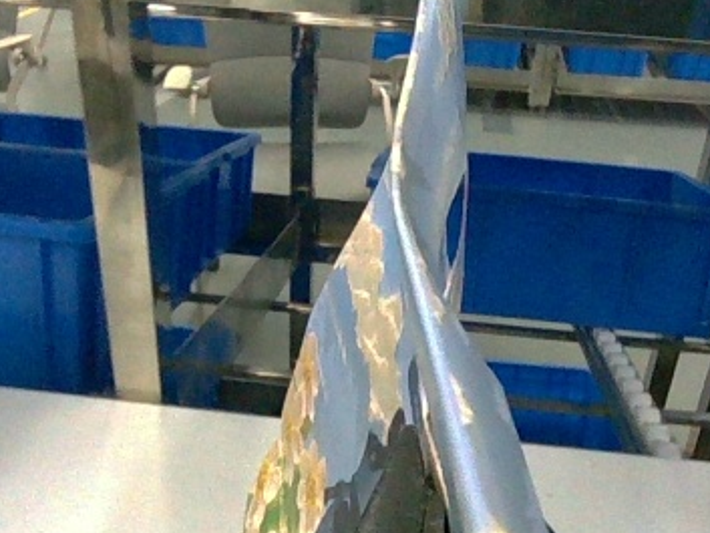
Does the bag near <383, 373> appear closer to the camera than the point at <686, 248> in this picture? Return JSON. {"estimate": true}
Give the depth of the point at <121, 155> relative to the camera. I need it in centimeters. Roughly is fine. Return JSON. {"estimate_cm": 55}
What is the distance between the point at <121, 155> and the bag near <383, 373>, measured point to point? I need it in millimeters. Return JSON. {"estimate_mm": 472}
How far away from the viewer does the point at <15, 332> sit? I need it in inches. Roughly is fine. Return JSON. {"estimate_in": 28}
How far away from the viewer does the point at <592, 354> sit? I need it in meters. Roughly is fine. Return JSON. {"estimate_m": 0.98}
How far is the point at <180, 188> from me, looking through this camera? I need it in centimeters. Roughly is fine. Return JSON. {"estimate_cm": 89}
